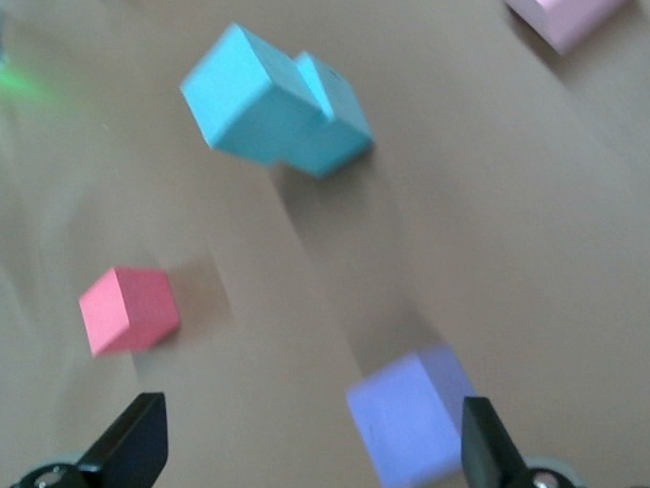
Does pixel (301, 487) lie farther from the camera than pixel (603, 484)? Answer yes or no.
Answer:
yes
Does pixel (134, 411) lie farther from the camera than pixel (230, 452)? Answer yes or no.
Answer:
no
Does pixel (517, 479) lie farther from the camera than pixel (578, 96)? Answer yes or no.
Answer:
no
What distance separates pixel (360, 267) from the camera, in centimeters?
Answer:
~40.2 cm
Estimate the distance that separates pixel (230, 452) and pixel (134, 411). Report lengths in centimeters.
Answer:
~34.5 cm
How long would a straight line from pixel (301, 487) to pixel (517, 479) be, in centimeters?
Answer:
~34.3 cm
